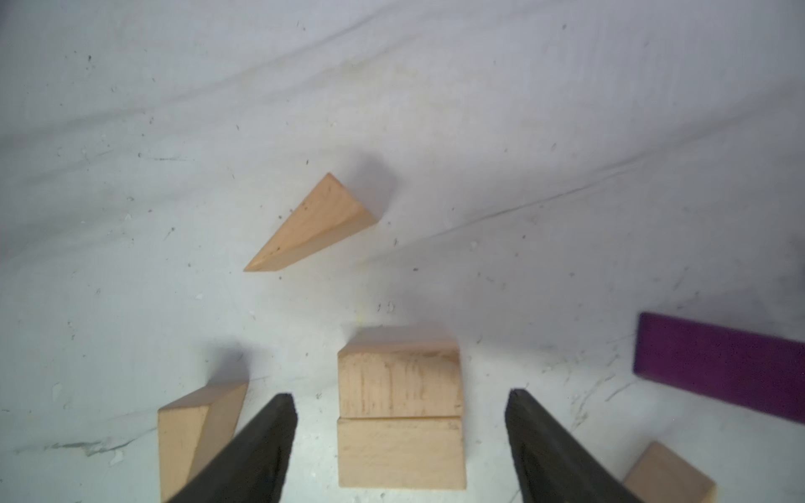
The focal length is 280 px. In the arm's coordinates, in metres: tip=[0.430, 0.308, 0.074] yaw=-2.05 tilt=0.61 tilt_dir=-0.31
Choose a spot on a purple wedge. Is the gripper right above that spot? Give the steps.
Purple wedge: at (718, 369)
Spot straight below the gripper: (409, 373)
Gap right in the image ≈ 0.134 m
Gap up in the image ≈ 0.007 m
Image right, in the arm's axes = (cos(yaw), sin(yaw)) = (cos(-2.05), sin(-2.05)) = (-0.461, -0.887)
Image up, in the arm's axes = (-sin(yaw), cos(yaw)) = (0.887, -0.461)
Move = gap right × image right + gap up × image up = 0.134 × (-0.461, -0.887) + 0.007 × (0.887, -0.461) = (-0.056, -0.122) m
New position = tip + move = (0.430, 0.308) + (-0.056, -0.122) = (0.374, 0.186) m
Distance to move = √((-0.056)² + (-0.122)²) = 0.134 m
Lined up (within 0.02 m)? 0.134 ≥ 0.02, so no
